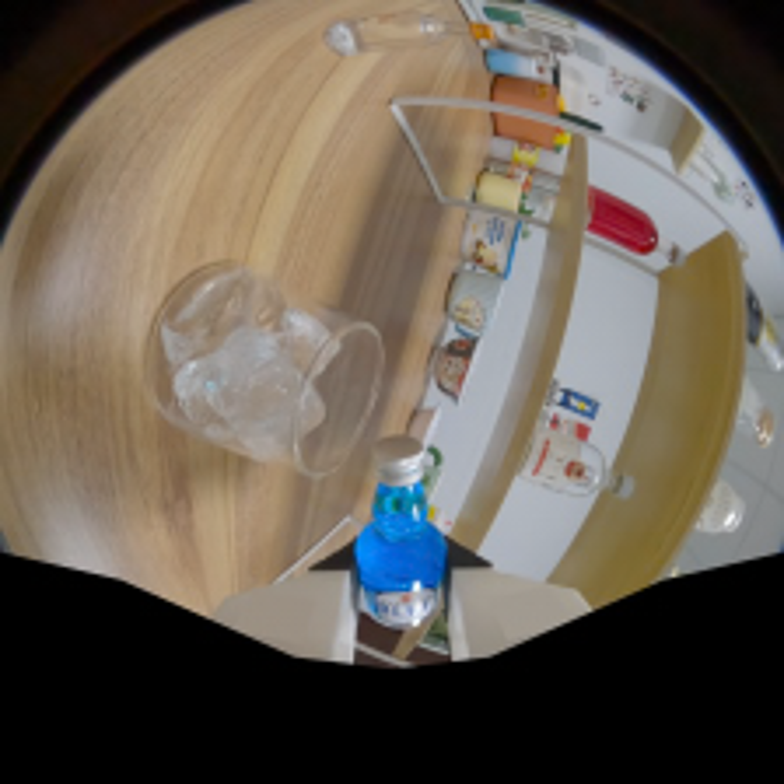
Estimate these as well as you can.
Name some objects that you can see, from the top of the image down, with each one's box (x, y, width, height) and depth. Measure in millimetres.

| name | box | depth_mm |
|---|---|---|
| wooden shelf | [452, 136, 136, 414] | 157 |
| clear bottle with label | [476, 161, 80, 63] | 476 |
| clear glass with ice | [147, 262, 238, 218] | 94 |
| small blue box | [553, 388, 45, 32] | 1771 |
| clear glass bottle | [518, 413, 116, 84] | 168 |

